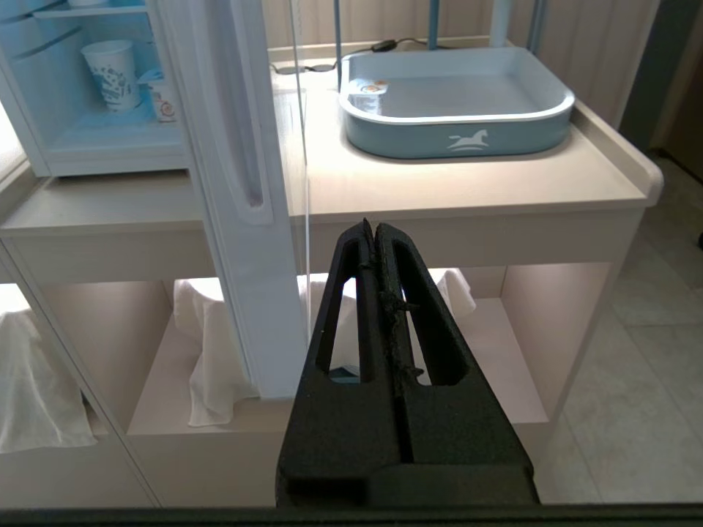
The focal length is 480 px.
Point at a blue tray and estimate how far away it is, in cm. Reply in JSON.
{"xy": [456, 132], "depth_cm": 65.4}
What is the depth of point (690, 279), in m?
1.684
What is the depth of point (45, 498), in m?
1.050
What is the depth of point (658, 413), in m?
1.342
